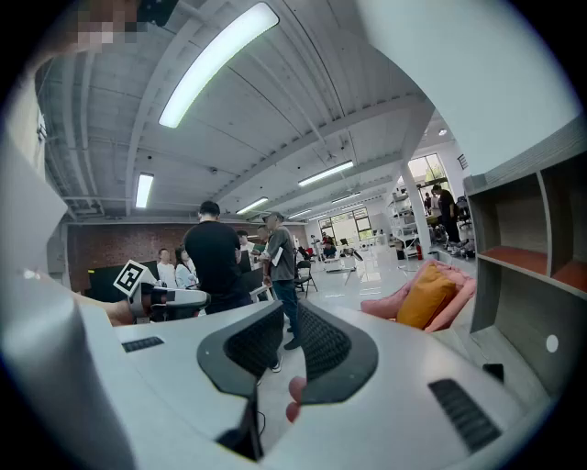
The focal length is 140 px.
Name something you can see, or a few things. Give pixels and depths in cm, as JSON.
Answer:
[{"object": "chair", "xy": [386, 304], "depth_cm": 92.5}]

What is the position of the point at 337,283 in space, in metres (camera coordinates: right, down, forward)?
(1.139, 1.297, 3.344)

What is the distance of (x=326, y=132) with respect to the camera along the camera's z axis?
1779mm

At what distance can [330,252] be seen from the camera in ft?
15.006

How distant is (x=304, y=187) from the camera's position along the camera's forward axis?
423.3cm

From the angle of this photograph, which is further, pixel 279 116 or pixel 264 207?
pixel 264 207

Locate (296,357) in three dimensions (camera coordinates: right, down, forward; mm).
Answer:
(34, 1378, 1222)

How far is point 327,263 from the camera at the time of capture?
465.8 cm

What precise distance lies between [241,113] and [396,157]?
12.030 feet

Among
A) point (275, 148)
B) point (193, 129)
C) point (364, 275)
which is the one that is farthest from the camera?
point (364, 275)

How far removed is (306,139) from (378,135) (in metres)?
1.505

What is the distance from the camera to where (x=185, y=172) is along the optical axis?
2061mm

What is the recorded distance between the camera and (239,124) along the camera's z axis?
1.496 m

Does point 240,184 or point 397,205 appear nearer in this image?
point 240,184

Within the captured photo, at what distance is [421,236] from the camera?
2935 millimetres

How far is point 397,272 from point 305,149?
132.83 inches

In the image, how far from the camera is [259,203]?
3.570m

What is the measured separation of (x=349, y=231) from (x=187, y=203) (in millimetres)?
5536
